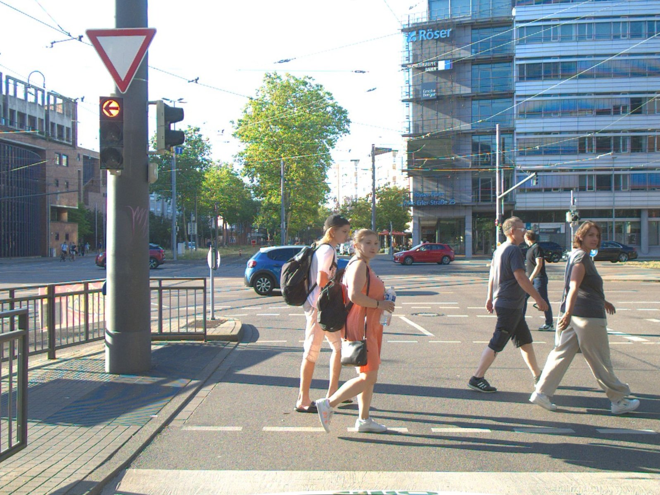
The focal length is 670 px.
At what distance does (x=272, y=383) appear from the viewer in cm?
754

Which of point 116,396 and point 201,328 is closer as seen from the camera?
point 116,396

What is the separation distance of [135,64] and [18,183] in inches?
2886

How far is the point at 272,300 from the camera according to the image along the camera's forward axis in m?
19.0

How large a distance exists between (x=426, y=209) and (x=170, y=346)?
5610 cm

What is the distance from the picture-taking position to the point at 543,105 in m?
60.1

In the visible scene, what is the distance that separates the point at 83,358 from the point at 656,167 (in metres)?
59.9

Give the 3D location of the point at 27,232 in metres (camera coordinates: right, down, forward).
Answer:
(-33.90, -1.66, 75.85)

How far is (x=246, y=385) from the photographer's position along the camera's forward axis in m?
7.40

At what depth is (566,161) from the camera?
59714 mm

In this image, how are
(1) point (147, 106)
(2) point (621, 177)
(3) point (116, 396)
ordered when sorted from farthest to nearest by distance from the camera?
1. (2) point (621, 177)
2. (1) point (147, 106)
3. (3) point (116, 396)

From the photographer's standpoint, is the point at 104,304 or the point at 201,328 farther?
the point at 201,328

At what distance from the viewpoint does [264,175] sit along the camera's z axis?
73.8 metres

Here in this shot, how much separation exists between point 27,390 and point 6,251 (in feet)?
245

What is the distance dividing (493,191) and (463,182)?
3214 millimetres

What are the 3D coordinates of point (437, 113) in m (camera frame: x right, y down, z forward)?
(10.51, -12.44, 64.43)

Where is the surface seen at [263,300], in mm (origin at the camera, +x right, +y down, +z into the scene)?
(-1886, 1435, 19132)

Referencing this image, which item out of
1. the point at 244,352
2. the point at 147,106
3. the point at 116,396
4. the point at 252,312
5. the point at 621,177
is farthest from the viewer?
the point at 621,177

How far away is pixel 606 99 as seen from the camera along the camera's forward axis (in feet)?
195

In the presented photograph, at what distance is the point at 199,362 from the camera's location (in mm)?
8738

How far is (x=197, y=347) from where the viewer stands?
9.87 meters

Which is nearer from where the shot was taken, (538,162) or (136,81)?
(136,81)

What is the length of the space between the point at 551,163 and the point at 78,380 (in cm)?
5770
